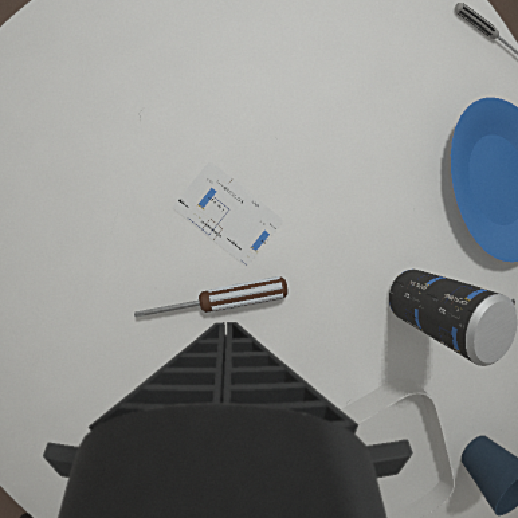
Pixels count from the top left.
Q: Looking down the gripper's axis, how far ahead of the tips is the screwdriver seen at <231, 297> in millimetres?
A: 137 millimetres
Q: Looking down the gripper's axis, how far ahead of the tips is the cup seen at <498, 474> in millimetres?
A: 6 millimetres
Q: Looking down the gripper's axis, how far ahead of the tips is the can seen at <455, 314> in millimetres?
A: 56 millimetres
